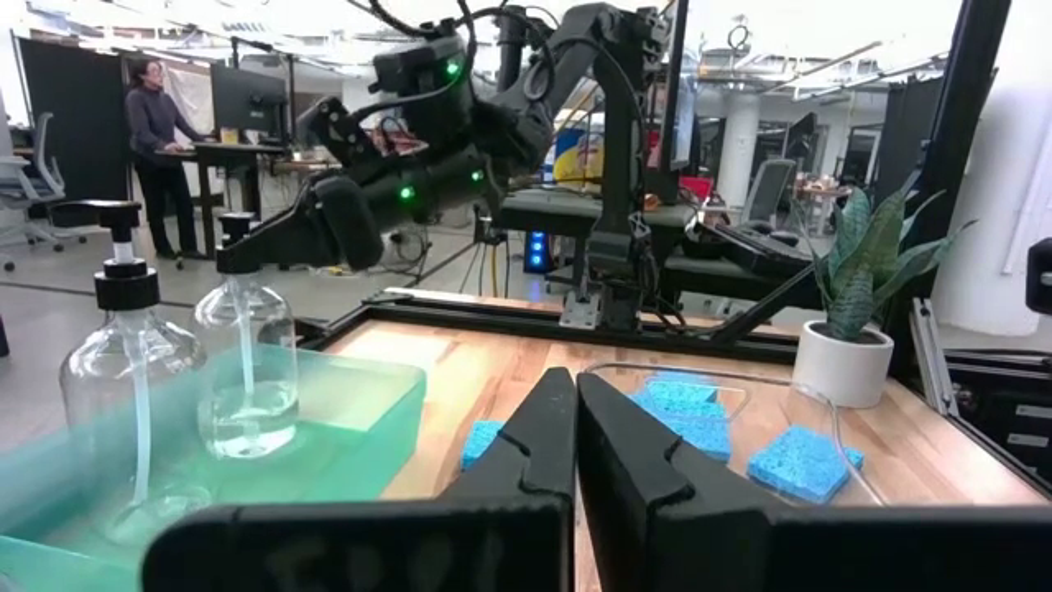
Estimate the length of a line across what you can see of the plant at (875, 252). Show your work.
Physical size ≈ 10.6 cm
Endpoints: (835, 212), (905, 281)
Size in the image = √((905 − 835)² + (281 − 212)²) = 98 px
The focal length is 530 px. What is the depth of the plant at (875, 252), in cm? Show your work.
Distance from the camera = focal length × physical size / size in the image = 530 × 10.6 / 98 = 57.3 cm
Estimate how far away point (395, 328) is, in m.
0.73
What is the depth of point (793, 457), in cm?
49.2
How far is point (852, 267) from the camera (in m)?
0.59
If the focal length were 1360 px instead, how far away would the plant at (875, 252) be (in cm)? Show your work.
Distance from the camera = focal length × physical size / size in the image = 1360 × 10.6 / 98 = 147.1 cm
